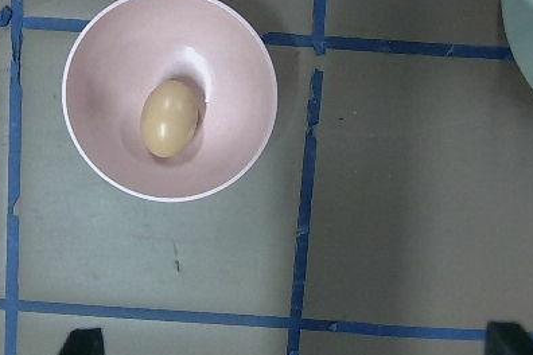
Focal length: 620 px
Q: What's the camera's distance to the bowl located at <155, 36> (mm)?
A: It's about 484 mm away.
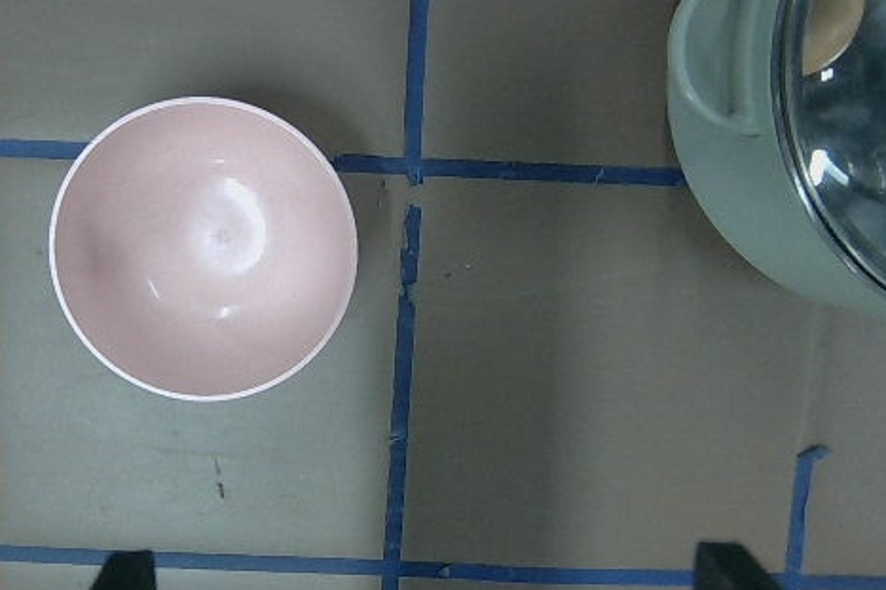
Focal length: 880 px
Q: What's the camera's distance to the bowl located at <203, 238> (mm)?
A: It's about 488 mm away.
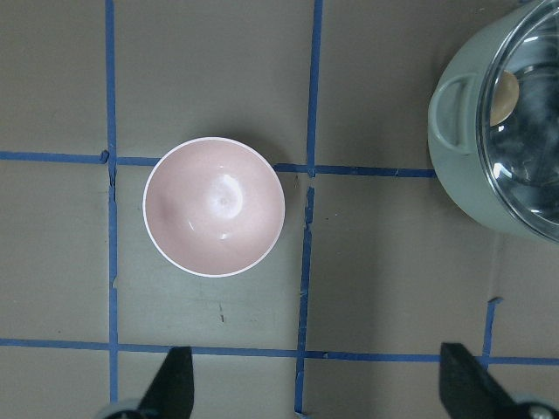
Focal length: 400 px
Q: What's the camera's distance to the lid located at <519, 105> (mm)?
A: It's about 446 mm away.
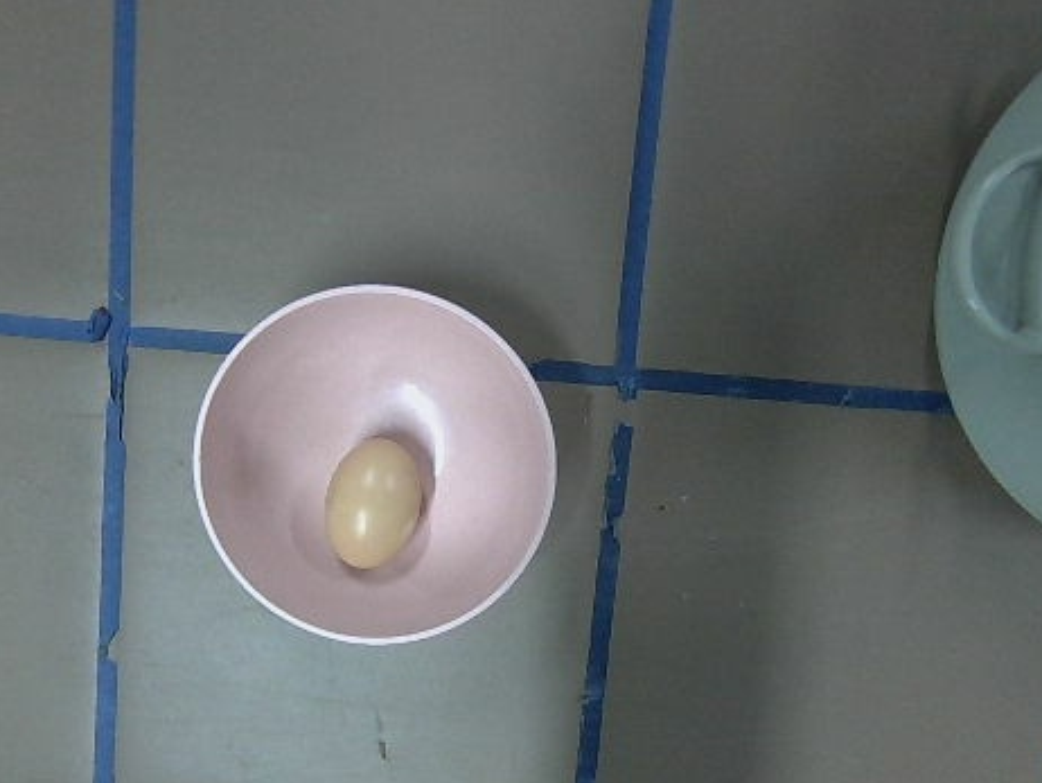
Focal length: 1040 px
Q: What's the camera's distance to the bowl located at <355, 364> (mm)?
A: It's about 482 mm away.
